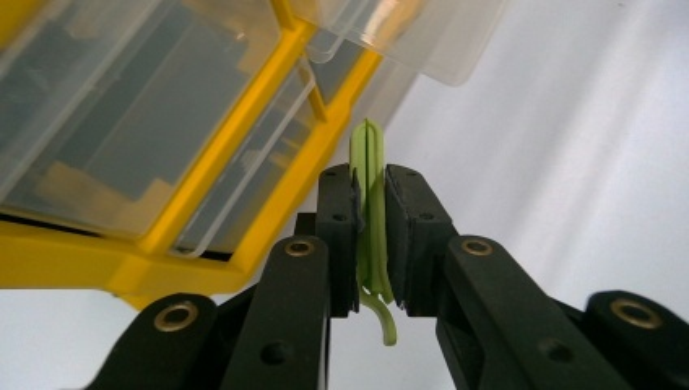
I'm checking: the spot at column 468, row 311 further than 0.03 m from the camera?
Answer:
Yep.
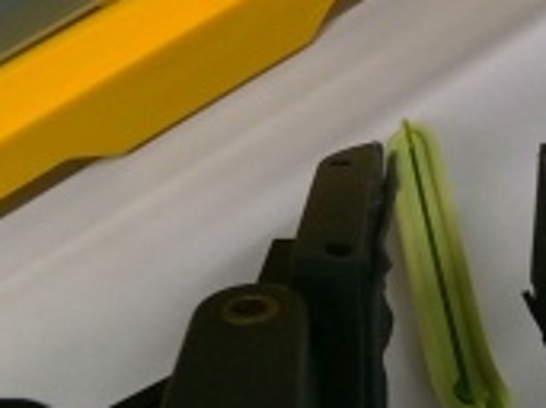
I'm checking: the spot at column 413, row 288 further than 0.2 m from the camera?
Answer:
Nope.
